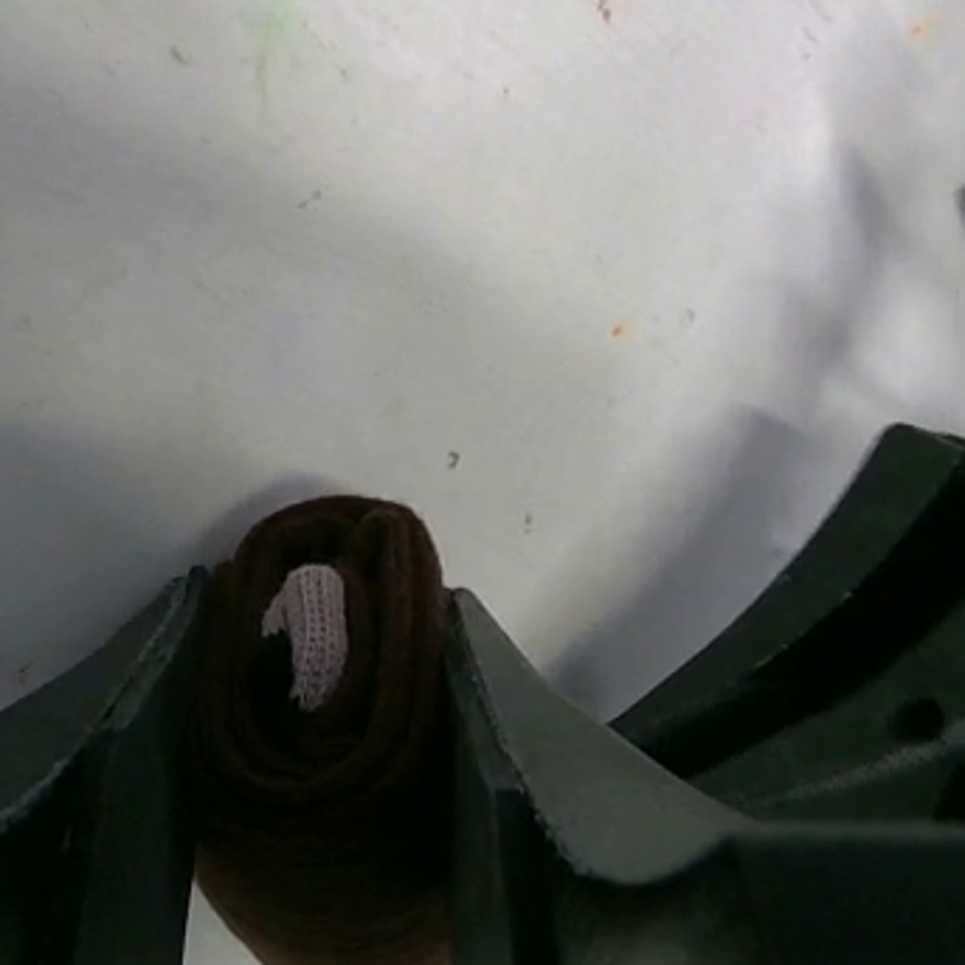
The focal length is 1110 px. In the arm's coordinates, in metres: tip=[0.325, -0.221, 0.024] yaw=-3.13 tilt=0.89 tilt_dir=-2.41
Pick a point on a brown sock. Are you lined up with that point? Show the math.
Brown sock: pixel (333, 780)
Spot straight below the gripper: (326, 607)
Offset right in the image ≈ -0.015 m
Offset up in the image ≈ -0.010 m
Image right, in the arm's axes = (cos(yaw), sin(yaw)) = (cos(-3.13), sin(-3.13)) = (-1.000, -0.012)
Image up, in the arm's axes = (-sin(yaw), cos(yaw)) = (0.012, -1.000)
Move = offset right × image right + offset up × image up = -0.015 × (-1.000, -0.012) + (-0.010) × (0.012, -1.000) = (0.015, 0.010) m
New position = tip + move = (0.325, -0.221) + (0.015, 0.010) = (0.340, -0.211) m
Distance to move = √(0.015² + 0.010²) = 0.018 m
Lined up (within 0.02 m)? 0.018 < 0.02, so yes
